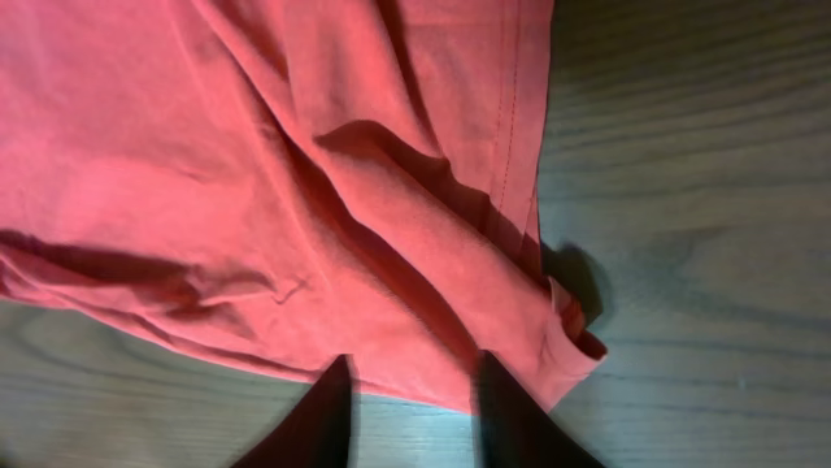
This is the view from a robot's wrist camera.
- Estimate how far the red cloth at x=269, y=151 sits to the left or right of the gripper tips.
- From here, 3 in to the left.
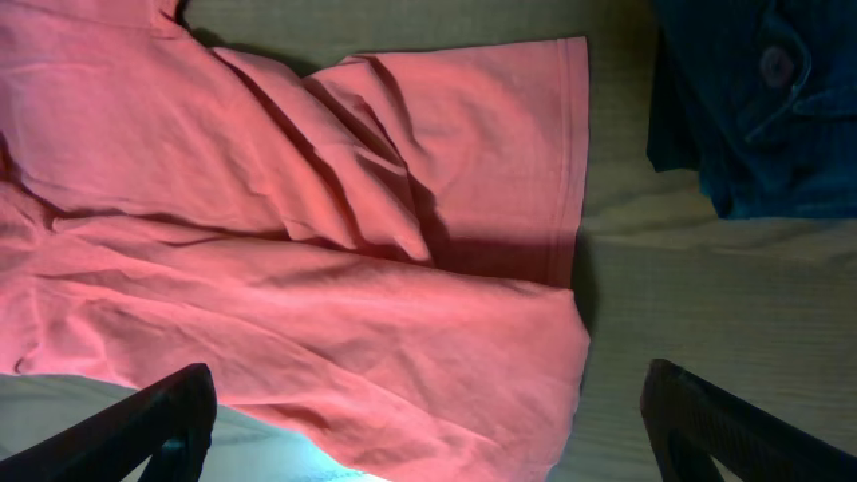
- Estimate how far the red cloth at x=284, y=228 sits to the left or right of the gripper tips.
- From here, 4 in to the left.
